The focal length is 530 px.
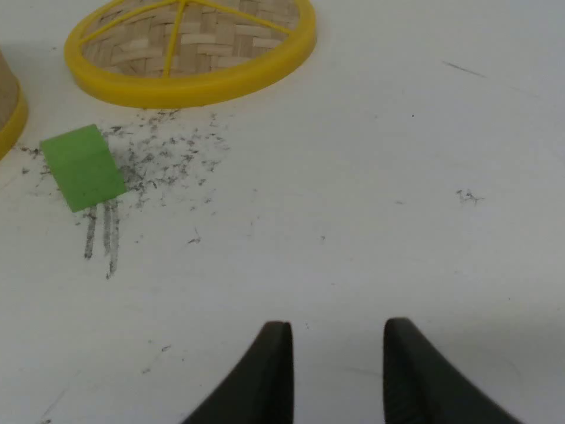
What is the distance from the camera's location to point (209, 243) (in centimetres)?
30.5

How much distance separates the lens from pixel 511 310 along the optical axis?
0.248 meters

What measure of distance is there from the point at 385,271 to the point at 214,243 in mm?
97

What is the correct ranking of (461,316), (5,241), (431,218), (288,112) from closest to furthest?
(461,316), (431,218), (5,241), (288,112)

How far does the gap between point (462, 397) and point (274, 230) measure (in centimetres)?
22.8

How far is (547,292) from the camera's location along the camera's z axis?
0.828 ft

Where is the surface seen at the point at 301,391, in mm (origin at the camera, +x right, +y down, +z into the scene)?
(8, 78, 232)

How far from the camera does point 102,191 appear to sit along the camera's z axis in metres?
0.337

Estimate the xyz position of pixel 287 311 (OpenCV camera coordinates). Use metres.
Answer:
(0.002, 0.049, 0.264)

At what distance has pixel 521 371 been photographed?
0.225m

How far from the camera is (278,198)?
324mm

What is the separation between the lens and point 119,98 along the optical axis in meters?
0.420

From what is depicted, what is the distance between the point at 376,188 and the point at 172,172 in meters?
0.134

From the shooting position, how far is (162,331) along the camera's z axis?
0.868 ft

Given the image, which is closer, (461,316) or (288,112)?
(461,316)

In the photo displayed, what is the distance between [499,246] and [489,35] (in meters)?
0.236

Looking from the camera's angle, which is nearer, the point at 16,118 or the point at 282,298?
the point at 282,298

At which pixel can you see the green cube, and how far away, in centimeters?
[83, 166], 32.3 centimeters
